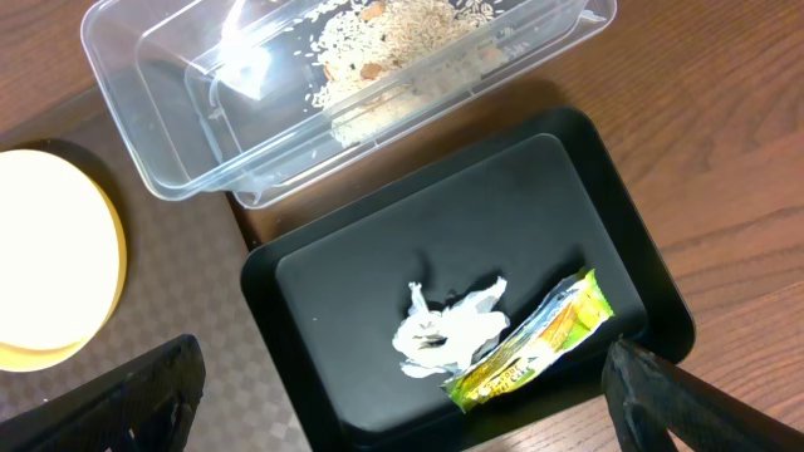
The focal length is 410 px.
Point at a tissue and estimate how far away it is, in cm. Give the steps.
Location: (447, 329)
Edge pixels: (396, 332), (509, 323)
Span in pixels = √((509 - 396)² + (332 - 323)²) = 113 px
Physical span ≈ 8.2 cm
Depth = focal length · physical span / span in pixels = 410 · 8.2 / 113 = 29.8 cm
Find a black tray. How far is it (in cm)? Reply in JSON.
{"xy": [328, 301], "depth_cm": 32.5}
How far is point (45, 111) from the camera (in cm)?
36.4
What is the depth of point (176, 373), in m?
0.085
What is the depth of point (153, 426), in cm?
8.2
